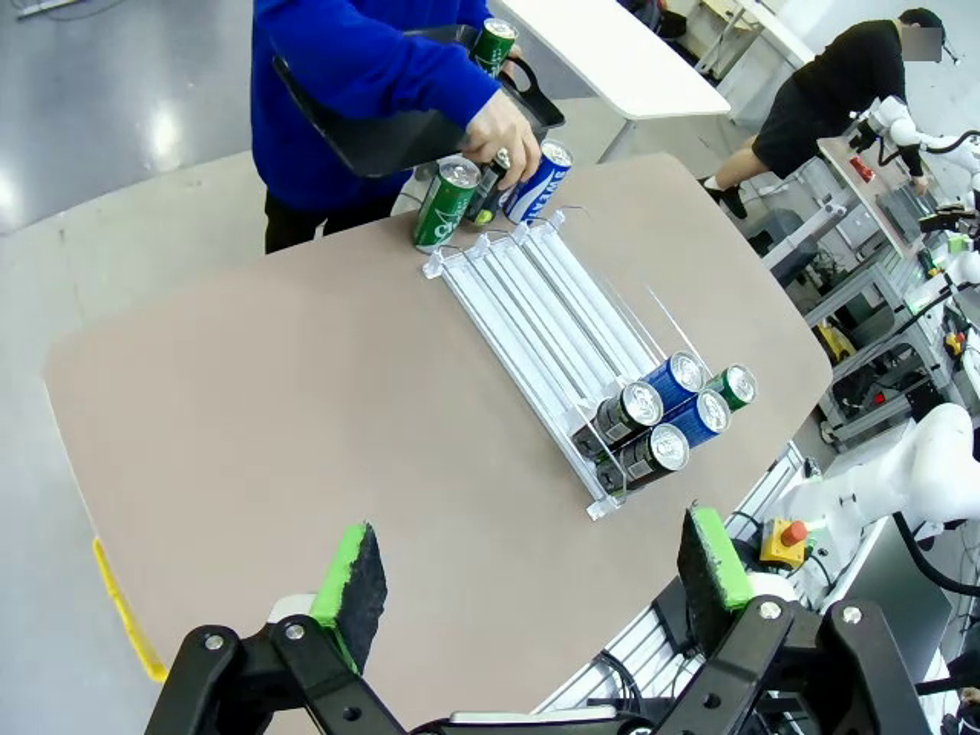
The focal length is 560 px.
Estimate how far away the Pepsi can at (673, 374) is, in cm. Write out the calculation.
Physical span ≈ 5.0 cm
Edge pixels: (665, 361), (690, 398)
Span in the image = sqrt((690 - 665)^2 + (398 - 361)^2) = 45 px
Distance from the camera = focal length * physical span / span in the image = 560 * 5.0 / 45 = 62.2 cm
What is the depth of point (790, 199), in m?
2.959
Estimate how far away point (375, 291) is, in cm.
65.1
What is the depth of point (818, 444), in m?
2.275
